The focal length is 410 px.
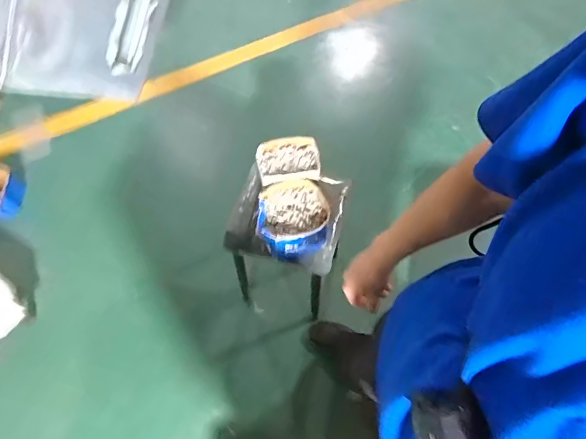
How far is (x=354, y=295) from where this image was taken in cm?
60.1

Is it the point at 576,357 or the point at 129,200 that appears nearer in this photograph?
the point at 576,357

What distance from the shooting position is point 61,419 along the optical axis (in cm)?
125.7

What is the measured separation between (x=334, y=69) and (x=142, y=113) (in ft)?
2.928

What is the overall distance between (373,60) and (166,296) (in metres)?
1.383

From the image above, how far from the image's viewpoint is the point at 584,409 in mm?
189

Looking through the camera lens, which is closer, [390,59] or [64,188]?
[64,188]

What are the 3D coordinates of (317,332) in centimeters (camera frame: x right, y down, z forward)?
(7.6, 34.6, 124.5)

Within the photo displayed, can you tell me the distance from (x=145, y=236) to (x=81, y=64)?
2.880 feet

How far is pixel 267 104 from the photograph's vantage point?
1.858 metres

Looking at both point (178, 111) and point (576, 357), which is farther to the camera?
point (178, 111)

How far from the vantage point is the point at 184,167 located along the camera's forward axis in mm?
1751

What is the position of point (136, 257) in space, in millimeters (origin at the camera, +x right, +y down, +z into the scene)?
(-608, 148, 1581)

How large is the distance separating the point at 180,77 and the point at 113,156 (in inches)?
18.31

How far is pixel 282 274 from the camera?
1274mm

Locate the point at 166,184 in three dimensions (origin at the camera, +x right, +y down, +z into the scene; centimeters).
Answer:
(-53.6, -15.0, 171.7)

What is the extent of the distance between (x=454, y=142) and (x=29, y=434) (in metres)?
1.831

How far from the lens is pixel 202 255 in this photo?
1.634m

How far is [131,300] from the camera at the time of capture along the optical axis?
148.0cm

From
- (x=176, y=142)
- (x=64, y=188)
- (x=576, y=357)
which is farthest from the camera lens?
(x=176, y=142)

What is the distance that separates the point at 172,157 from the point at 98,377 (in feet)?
2.921

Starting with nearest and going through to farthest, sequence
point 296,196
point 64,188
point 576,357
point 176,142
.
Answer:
point 576,357
point 296,196
point 64,188
point 176,142

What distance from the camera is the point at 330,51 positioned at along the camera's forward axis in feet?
6.336
